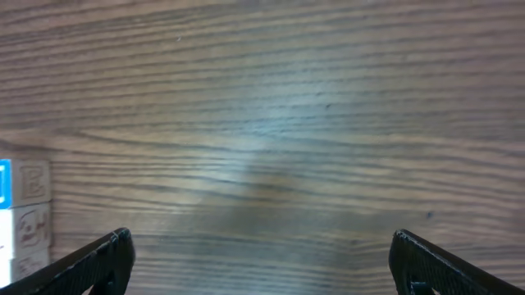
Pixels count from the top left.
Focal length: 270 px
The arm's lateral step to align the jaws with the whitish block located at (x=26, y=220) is 149 mm left.
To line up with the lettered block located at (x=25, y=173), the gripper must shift left.
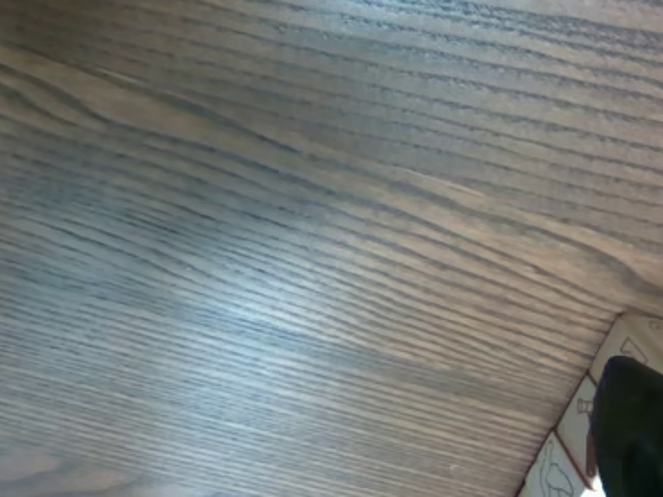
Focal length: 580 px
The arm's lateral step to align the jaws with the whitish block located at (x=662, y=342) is 135 mm right.
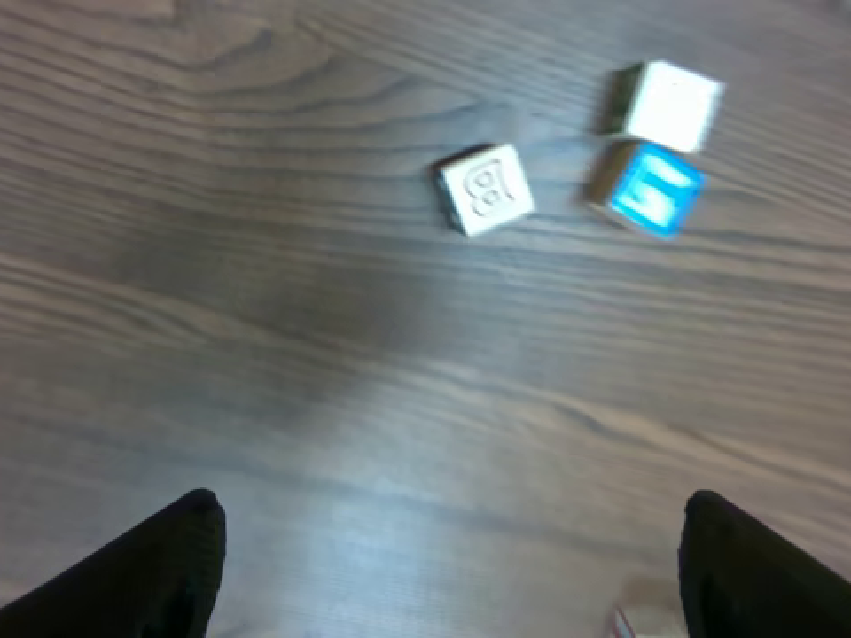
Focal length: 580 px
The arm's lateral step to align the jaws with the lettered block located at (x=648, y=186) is 84 mm right.
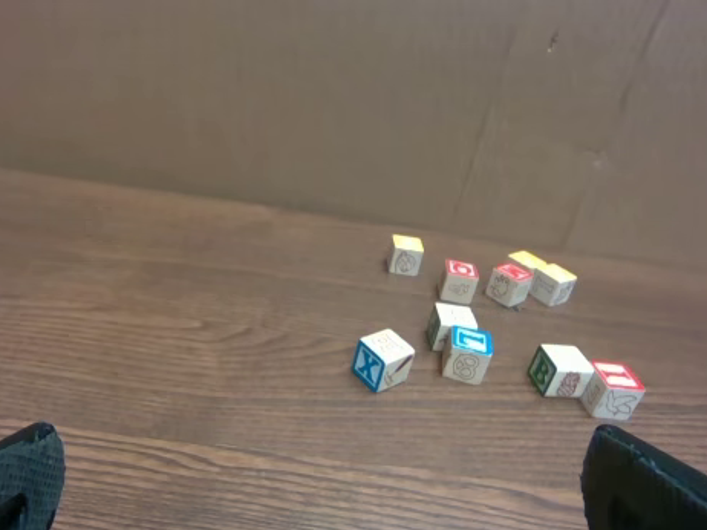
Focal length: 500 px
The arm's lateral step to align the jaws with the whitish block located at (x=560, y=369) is 181 mm right.
